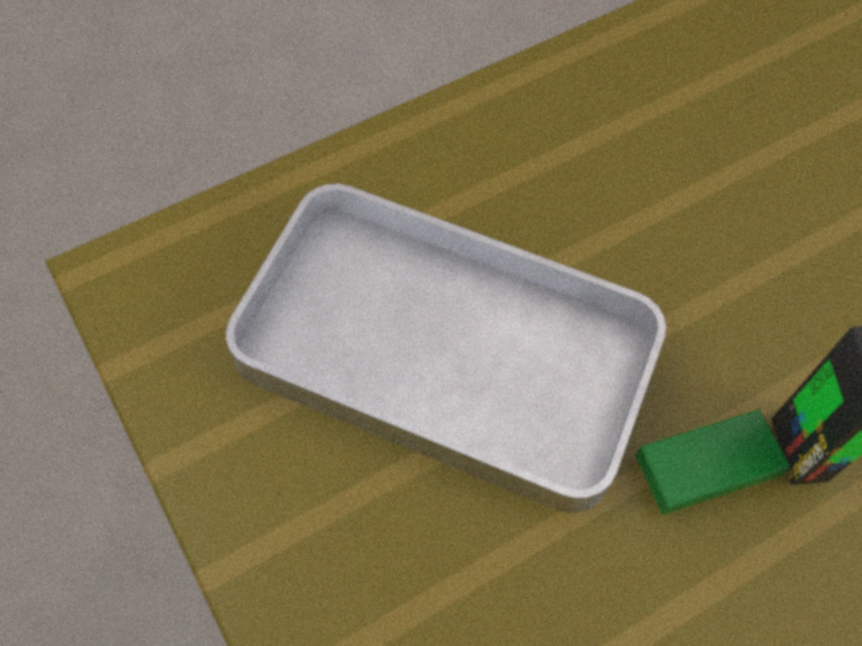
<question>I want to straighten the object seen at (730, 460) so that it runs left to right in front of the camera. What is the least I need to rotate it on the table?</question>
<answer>18 deg</answer>
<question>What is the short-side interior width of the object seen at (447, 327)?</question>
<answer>4.1 inches</answer>
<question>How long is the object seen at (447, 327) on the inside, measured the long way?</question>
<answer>7.3 inches</answer>
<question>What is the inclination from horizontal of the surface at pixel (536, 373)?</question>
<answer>0 deg</answer>
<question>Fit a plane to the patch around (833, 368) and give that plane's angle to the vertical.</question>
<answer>0 deg</answer>
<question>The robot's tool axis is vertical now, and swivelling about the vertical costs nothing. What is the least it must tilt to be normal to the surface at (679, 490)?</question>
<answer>0 deg</answer>
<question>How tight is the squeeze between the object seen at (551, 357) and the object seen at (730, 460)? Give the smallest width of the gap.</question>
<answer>0.3 inches</answer>
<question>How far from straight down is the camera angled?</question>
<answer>28 deg</answer>
